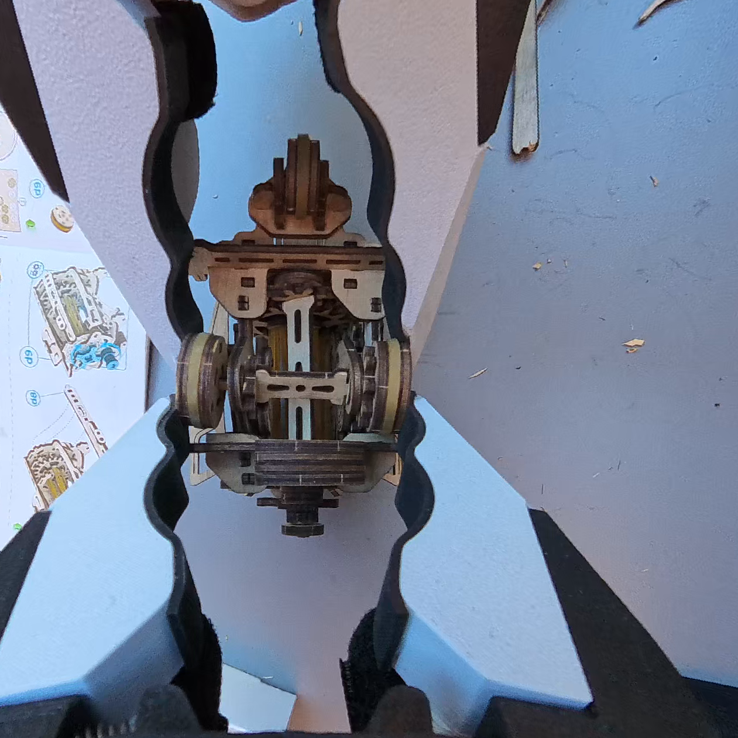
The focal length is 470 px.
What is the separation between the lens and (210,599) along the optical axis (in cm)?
20.2

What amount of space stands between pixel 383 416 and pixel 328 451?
1.8cm

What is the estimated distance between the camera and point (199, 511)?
8.04 inches

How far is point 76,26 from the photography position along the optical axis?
0.09 metres

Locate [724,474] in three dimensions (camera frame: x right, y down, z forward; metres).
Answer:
(0.131, 0.043, 0.198)

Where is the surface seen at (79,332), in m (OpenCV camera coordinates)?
(-0.135, -0.016, 0.205)

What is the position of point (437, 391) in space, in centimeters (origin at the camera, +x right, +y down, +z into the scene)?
(2.6, 1.2, 20.4)

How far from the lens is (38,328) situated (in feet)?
0.67

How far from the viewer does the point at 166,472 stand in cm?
9.4

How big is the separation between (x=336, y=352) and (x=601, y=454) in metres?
0.12

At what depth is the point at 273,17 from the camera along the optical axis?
0.21 m

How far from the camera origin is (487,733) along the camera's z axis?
0.06 metres

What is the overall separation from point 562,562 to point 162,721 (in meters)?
0.07

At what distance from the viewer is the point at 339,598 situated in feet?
0.66

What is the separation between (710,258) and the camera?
20.3 centimetres
